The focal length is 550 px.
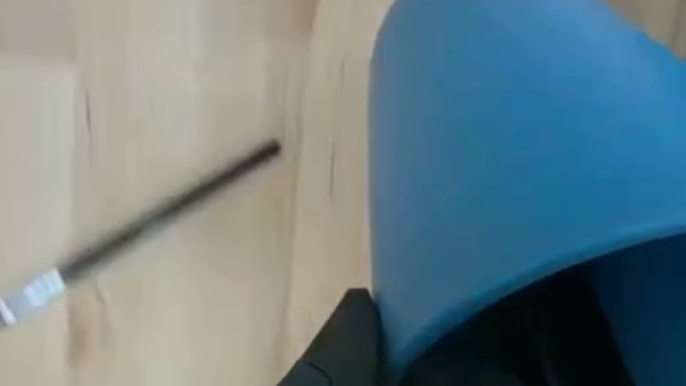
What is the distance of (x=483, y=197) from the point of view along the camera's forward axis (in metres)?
0.08

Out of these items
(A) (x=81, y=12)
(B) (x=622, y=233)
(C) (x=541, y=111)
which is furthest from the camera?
(A) (x=81, y=12)

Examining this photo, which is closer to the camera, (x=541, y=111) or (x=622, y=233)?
(x=622, y=233)

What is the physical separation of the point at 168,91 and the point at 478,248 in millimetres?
183

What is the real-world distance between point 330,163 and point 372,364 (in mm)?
169

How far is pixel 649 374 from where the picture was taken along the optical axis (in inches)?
4.75

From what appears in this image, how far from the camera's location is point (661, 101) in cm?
8.7

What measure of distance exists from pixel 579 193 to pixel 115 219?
20.0 centimetres

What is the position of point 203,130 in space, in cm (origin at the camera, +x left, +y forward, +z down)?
(5.8, 23.1, -2.5)

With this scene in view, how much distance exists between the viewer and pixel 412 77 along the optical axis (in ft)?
0.41

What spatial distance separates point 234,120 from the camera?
0.761ft

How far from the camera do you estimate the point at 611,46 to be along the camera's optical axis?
0.10 meters

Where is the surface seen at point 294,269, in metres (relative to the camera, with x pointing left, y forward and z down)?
(0.021, 0.240, 0.033)

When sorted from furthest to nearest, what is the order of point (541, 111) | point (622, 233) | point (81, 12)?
point (81, 12) > point (541, 111) > point (622, 233)

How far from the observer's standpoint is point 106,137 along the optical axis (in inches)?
8.89

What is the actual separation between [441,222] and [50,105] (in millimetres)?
194

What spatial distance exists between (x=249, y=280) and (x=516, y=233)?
0.18 meters

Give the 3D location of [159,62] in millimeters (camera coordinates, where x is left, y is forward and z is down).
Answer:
(74, 227, -53)

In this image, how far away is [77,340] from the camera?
0.23 m

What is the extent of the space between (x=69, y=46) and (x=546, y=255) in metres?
0.21

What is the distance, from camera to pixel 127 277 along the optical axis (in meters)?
0.23

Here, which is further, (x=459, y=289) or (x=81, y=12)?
(x=81, y=12)

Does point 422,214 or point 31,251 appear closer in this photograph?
point 422,214
